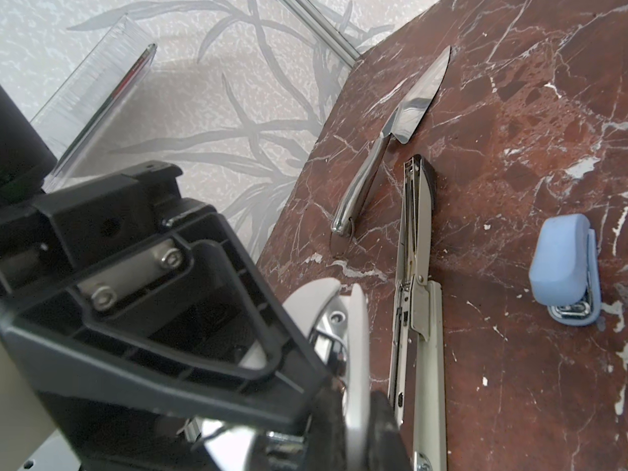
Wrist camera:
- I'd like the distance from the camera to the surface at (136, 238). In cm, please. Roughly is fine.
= 13
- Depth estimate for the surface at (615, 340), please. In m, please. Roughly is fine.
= 0.17
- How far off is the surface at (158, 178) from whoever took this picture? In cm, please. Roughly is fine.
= 13
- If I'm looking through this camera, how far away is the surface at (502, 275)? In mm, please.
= 245
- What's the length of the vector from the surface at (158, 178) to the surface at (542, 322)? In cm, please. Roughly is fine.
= 23
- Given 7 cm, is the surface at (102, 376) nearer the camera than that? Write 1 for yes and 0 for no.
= 0
